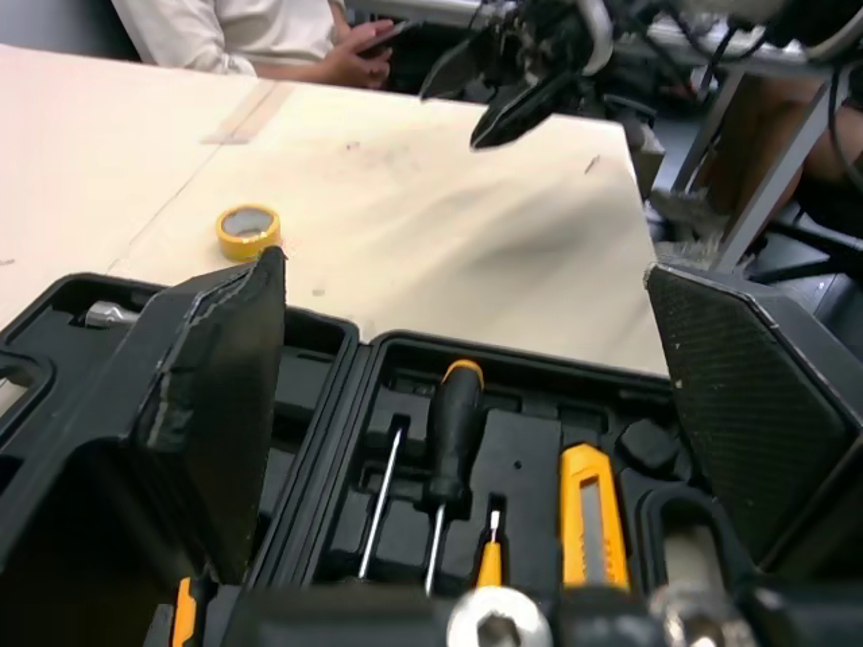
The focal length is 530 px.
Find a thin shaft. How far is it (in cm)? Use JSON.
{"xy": [397, 441], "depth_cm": 26.5}
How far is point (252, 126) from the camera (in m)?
0.598
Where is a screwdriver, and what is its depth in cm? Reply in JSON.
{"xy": [453, 411], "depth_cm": 27.4}
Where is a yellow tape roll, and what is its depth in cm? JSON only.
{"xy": [250, 228], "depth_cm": 39.4}
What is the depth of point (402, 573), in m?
0.220
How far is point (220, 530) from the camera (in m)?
0.066
